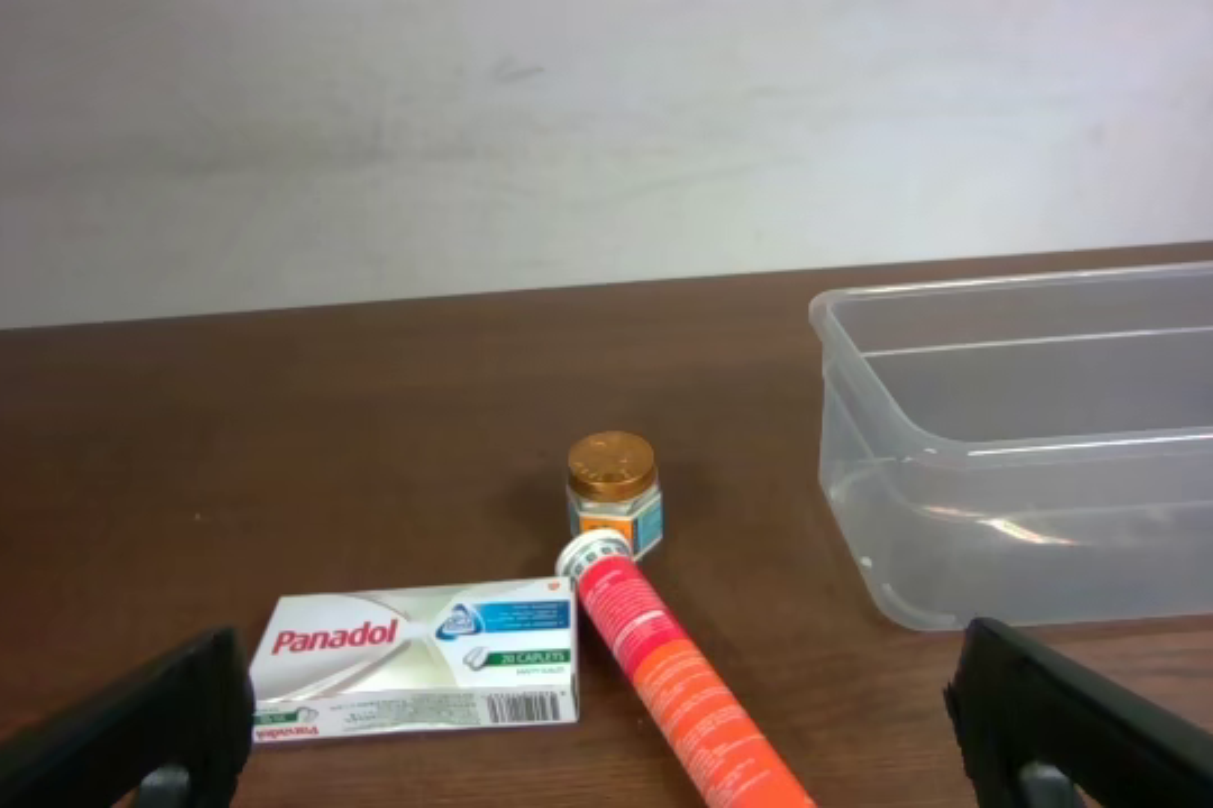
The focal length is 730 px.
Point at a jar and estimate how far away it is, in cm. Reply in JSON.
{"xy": [614, 492], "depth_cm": 31.7}
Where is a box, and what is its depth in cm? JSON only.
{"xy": [443, 658], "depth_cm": 26.6}
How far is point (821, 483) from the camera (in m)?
0.381
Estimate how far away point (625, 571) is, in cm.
29.6
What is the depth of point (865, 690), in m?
0.276
